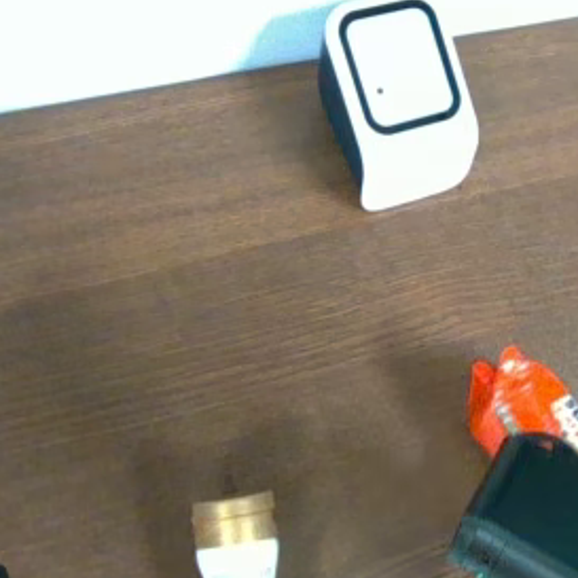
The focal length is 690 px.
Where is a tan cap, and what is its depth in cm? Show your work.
Pixel: (236, 521)
Edge pixels: (193, 527), (272, 515)
Apparent size = √((272 - 193)² + (527 - 515)²) = 80 px
Physical size ≈ 4.5 cm
Depth = focal length · physical size / apparent size = 690 · 4.5 / 80 = 38.8 cm
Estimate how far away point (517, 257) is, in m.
0.53
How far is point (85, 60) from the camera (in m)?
0.48
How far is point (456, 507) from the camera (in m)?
0.47
